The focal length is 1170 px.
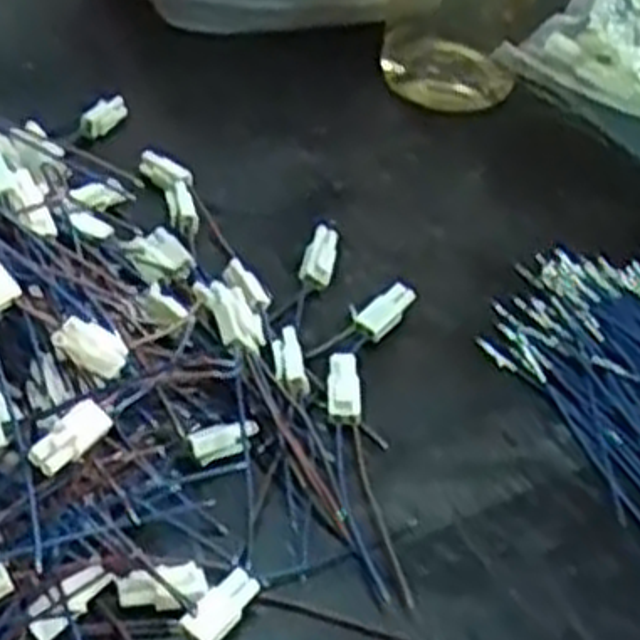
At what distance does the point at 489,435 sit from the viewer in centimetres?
40.7

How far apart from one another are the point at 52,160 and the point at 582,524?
20.4 centimetres

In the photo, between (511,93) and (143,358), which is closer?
(143,358)

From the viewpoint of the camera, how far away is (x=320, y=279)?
0.454 m

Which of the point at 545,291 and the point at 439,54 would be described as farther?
the point at 439,54

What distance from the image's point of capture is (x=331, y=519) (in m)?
0.369

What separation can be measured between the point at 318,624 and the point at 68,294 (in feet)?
0.391

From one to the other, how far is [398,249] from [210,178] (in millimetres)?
87

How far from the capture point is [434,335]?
0.443 meters

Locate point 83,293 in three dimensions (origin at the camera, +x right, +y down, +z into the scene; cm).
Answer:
(-7.0, -0.8, 34.1)

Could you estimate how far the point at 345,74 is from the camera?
0.587m

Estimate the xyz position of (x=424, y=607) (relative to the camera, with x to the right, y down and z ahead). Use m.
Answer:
(0.030, 0.083, 0.352)

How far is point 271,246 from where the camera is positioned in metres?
0.470

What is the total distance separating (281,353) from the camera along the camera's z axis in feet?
1.330

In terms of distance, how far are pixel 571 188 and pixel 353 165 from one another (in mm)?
97

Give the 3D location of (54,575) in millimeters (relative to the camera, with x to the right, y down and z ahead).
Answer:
(-71, 68, 316)

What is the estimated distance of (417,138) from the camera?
559 millimetres

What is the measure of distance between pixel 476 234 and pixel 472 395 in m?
0.092

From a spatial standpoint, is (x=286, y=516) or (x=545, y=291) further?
(x=545, y=291)

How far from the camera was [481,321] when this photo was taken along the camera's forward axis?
0.450 meters

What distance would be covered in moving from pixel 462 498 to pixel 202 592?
0.307 ft

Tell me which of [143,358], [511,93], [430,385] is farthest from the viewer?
[511,93]

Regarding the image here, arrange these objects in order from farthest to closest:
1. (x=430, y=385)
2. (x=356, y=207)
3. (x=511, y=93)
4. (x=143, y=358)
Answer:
1. (x=511, y=93)
2. (x=356, y=207)
3. (x=430, y=385)
4. (x=143, y=358)
